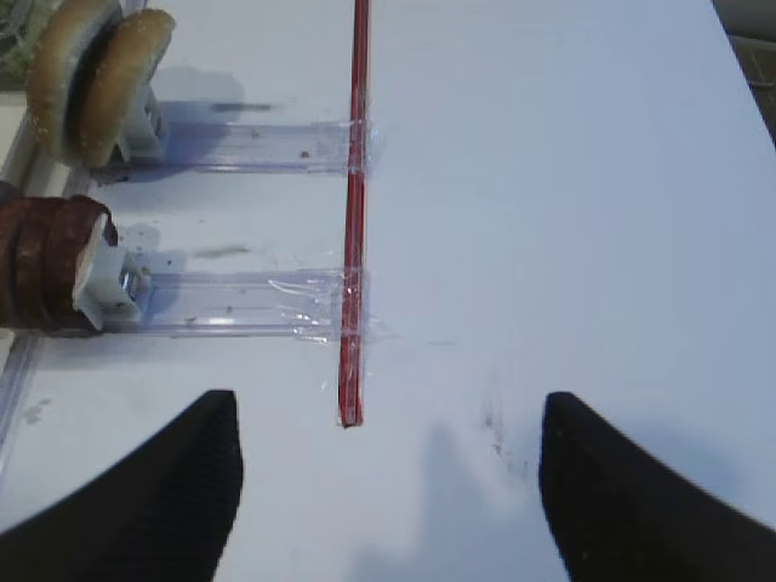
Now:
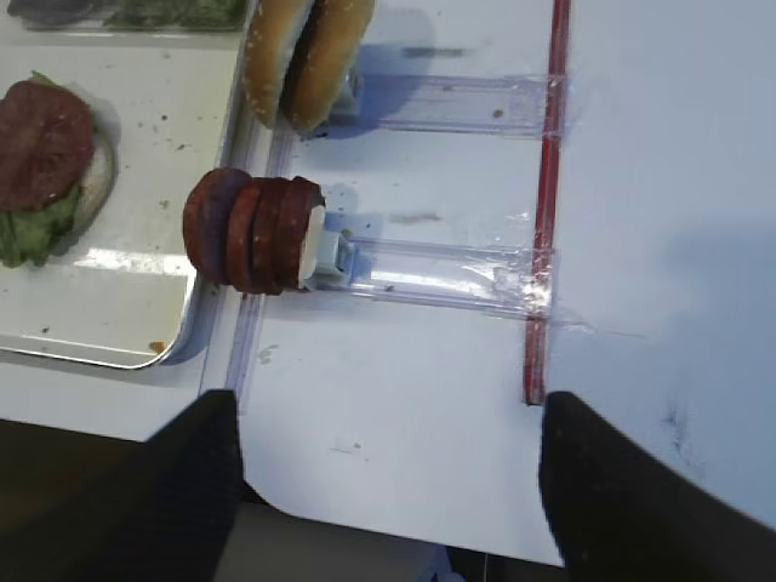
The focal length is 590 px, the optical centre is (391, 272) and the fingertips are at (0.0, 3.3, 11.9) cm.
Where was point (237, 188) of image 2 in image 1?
[4, 199]
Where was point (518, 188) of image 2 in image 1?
[326, 219]
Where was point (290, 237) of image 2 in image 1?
[64, 249]
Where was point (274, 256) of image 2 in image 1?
[44, 272]
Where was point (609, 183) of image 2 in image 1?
[411, 209]
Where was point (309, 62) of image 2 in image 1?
[98, 77]
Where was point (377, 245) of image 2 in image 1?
[178, 279]
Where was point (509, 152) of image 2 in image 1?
[317, 188]
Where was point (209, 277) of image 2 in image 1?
out of view
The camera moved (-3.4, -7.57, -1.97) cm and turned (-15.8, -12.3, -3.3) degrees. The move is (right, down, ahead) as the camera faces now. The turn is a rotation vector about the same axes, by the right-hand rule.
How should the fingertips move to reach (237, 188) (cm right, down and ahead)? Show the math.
Same point in image 1: (4, 199)
Lens distortion: small
With the camera's turn undone = (4, 199) rotated by (15.8, 12.3, 3.3) degrees = (153, 23)
Shift in y = 23 - 188 = -165 px
Pixels from centre = 23 - 272 = -249 px
Depth = (focal length · move down - pixels from centre · move ahead) / shift = (590 · (-7.57) - (-249) · (-1.97)) / (-165) = (-4466.3 - 490.53) / (-165) = -4956.83 / (-165) = 30.0 cm
Right of the camera = (x - centre x) · depth / focal length = (237 - 391) · 30.0 / 590 = -7.8 cm
Down from the camera = (y - centre y) · depth / focal length = (188 - 272) · 30.0 / 590 = -4.3 cm
From the fingertips = (right, down, depth) - fingertips = (-7.8, -4.3, 30.0) - (0.0, 3.3, 11.9) = (-7.8, -7.6, 18.1) cm
Between the fingers? no
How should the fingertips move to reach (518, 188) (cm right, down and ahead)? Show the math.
Same point in image 1: (326, 219)
Lens distortion: small
With the camera's turn undone = (326, 219) rotated by (15.8, 12.3, 3.3) degrees = (462, 46)
Shift in y = 46 - 188 = -142 px
Pixels from centre = 46 - 272 = -226 px
Depth = (focal length · move down - pixels from centre · move ahead) / shift = (590 · (-7.57) - (-226) · (-1.97)) / (-142) = (-4466.3 - 445.22) / (-142) = -4911.52 / (-142) = 34.6 cm
Right of the camera = (x - centre x) · depth / focal length = (518 - 391) · 34.6 / 590 = 7.4 cm
Down from the camera = (y - centre y) · depth / focal length = (188 - 272) · 34.6 / 590 = -4.9 cm
From the fingertips = (right, down, depth) - fingertips = (7.4, -4.9, 34.6) - (0.0, 3.3, 11.9) = (7.4, -8.2, 22.7) cm
Between the fingers? no
